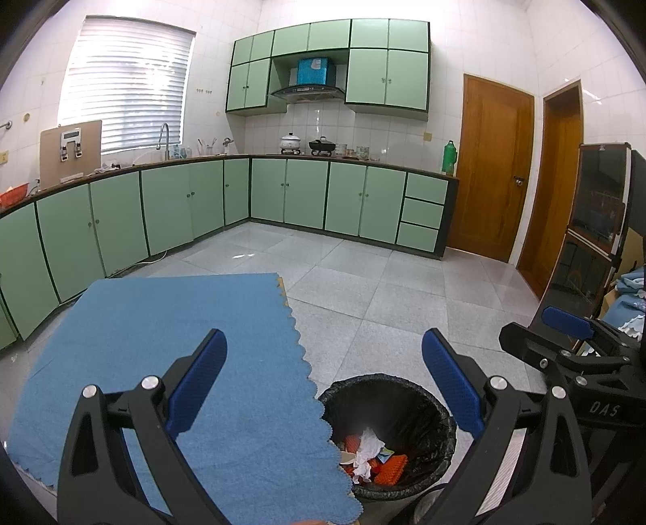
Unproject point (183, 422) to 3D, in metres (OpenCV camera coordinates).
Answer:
(-0.052, 0.058, 0.067)

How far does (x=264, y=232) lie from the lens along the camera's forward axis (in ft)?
8.231

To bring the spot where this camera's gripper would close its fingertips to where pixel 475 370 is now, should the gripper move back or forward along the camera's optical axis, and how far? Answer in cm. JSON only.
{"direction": "back", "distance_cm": 5.3}

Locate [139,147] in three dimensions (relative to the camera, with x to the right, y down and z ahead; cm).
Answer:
(-173.7, -109.7, 162.6)

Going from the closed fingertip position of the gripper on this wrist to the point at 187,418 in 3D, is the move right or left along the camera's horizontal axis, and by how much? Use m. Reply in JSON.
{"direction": "left", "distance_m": 0.052}

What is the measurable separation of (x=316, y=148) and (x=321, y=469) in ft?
8.743

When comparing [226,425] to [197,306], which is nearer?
[226,425]

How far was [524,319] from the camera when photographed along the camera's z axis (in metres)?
1.349

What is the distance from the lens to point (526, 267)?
2.162 meters

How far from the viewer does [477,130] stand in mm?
2025

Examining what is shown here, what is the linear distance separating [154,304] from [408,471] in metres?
0.713

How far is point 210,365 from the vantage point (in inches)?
3.74

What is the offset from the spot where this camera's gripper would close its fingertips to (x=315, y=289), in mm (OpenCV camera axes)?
(-63, 115, 1437)

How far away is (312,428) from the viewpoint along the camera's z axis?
0.256m

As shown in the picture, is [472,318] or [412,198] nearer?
[472,318]

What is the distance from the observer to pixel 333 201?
7.743 feet

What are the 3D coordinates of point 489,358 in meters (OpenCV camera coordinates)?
(0.860, 0.489, 1.038)

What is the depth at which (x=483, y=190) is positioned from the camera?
7.376ft

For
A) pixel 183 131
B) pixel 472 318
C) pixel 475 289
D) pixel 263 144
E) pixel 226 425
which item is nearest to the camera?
pixel 226 425

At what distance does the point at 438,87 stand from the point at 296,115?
68.17 inches

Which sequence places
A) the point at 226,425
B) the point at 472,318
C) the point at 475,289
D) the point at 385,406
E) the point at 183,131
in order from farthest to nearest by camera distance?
the point at 183,131 → the point at 475,289 → the point at 472,318 → the point at 385,406 → the point at 226,425

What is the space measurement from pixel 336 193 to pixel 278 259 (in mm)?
885

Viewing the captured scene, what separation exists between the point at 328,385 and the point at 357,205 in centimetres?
176.3

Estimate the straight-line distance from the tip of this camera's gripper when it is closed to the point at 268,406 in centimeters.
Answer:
22.4

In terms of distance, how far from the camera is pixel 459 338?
119.8 centimetres

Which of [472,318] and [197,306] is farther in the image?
[472,318]

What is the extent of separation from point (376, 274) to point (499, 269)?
148.6 cm
